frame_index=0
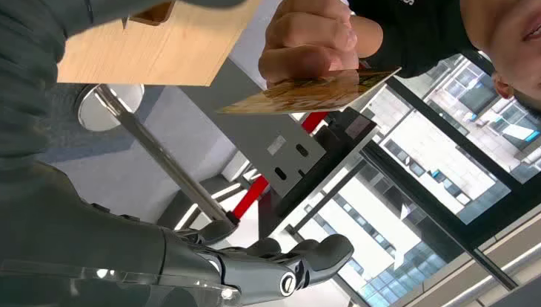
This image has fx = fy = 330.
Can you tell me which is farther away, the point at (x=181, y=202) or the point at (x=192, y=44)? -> point at (x=181, y=202)
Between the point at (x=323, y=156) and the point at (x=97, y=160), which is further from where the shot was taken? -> point at (x=97, y=160)
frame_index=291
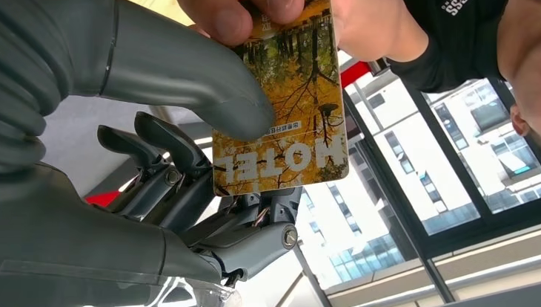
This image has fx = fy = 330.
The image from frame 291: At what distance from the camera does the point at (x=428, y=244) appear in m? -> 3.07
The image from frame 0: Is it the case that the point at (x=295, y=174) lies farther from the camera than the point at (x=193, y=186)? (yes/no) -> No.
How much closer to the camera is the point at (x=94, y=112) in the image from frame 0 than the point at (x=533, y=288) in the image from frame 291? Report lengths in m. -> 1.09
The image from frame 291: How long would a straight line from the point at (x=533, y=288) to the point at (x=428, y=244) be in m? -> 0.81
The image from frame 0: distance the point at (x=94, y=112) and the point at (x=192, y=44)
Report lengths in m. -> 1.24
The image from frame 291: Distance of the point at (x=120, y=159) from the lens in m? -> 3.22
